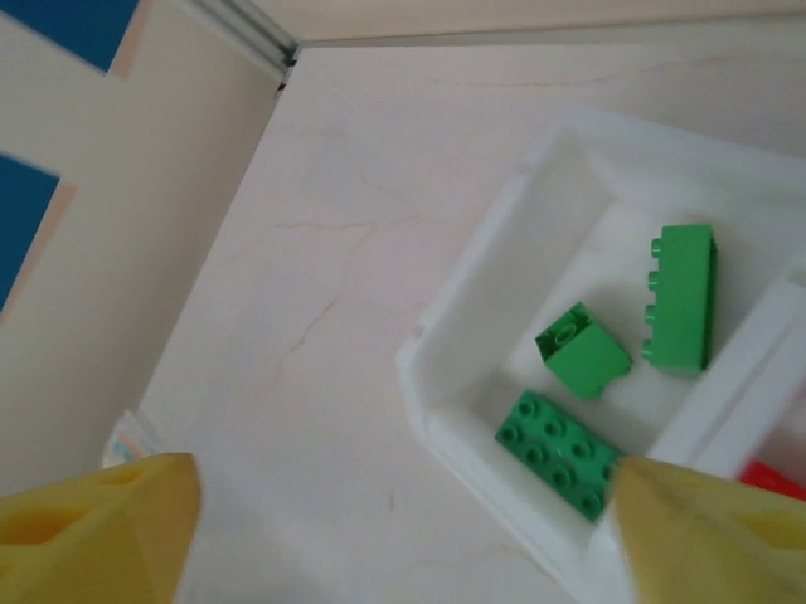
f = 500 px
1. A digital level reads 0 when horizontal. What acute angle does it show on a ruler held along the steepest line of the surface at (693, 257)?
3 deg.
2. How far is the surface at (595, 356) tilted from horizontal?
37 deg.
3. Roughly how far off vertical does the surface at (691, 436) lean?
89 deg.
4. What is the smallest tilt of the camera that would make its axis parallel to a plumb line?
40 deg.
